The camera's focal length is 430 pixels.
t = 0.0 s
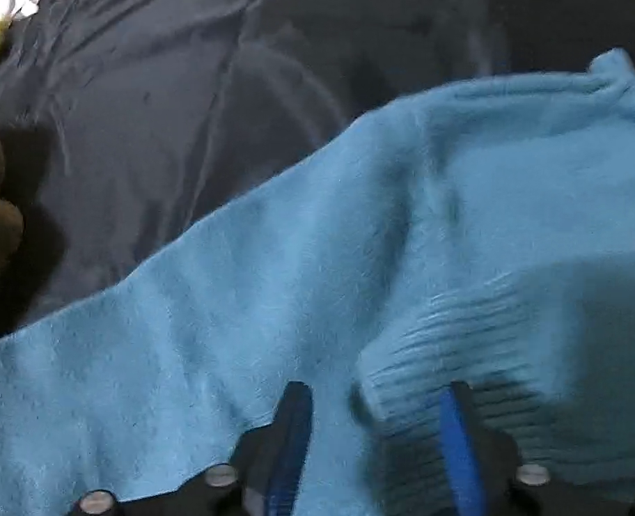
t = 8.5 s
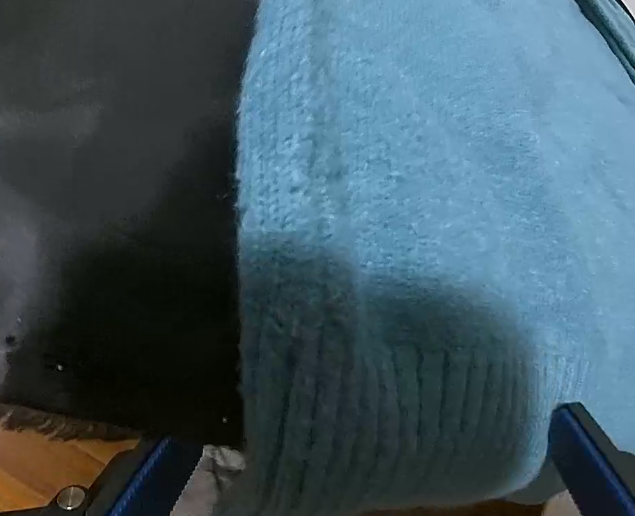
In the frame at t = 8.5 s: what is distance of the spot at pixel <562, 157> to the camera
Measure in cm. 14.0
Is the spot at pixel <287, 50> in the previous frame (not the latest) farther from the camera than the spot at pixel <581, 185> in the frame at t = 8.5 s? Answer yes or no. Yes
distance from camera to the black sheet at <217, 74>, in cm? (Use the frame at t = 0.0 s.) 22.1
